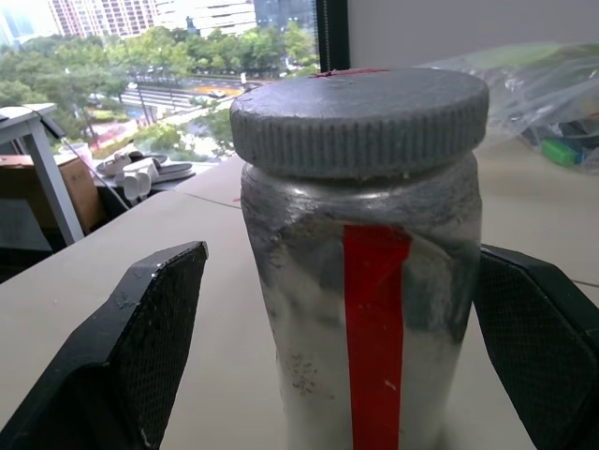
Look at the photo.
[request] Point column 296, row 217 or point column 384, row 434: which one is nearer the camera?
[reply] point column 296, row 217
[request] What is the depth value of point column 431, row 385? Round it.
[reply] roughly 3 inches
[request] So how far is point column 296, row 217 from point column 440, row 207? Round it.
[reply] roughly 1 inch
